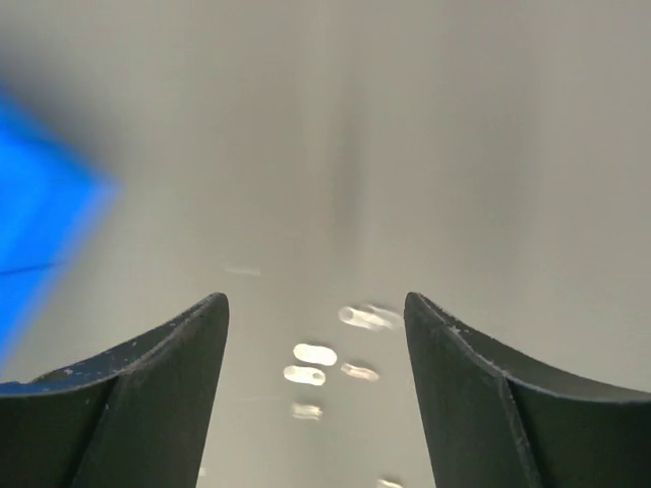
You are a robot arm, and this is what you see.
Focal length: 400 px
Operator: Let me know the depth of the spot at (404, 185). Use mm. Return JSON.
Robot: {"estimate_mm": 293}
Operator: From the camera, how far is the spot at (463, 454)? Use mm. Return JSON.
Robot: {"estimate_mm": 87}
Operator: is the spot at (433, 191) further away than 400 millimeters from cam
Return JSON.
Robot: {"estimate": false}
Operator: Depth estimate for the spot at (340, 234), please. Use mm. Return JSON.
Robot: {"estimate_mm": 304}
